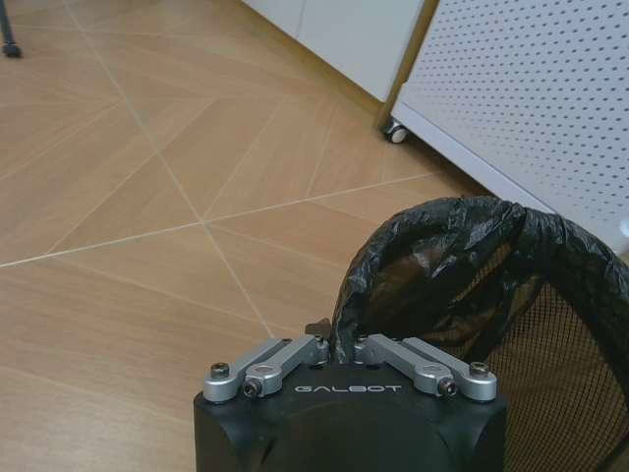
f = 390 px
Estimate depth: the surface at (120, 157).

roughly 67.0 cm

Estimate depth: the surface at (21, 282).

roughly 45.4 cm

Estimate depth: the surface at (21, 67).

roughly 80.6 cm

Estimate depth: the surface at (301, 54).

roughly 127.4 cm

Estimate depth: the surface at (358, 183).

roughly 79.8 cm

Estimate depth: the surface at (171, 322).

roughly 46.5 cm

